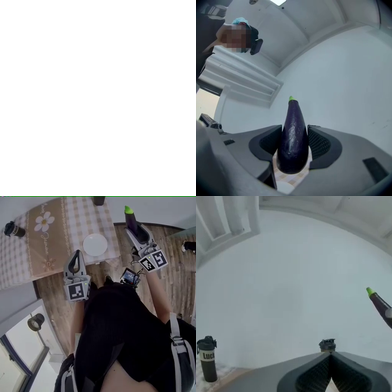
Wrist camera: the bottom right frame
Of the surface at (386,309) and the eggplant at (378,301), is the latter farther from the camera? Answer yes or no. yes
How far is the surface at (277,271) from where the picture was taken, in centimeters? 80.7 cm
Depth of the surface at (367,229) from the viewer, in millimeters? 1544 mm
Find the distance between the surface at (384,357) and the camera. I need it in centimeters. 53.8 cm
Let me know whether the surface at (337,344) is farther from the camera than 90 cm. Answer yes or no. no
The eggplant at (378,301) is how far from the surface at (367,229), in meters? 2.548 m
